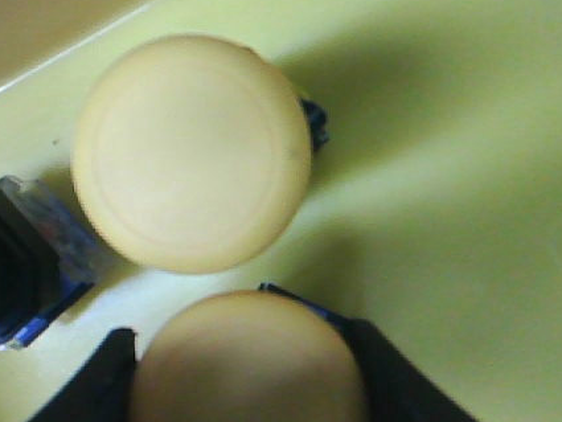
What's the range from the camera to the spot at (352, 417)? Around 95 millimetres.
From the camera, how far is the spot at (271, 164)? Around 102 millimetres.
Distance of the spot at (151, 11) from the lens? Around 176 millimetres.
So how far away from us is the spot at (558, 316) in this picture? Around 177 millimetres.
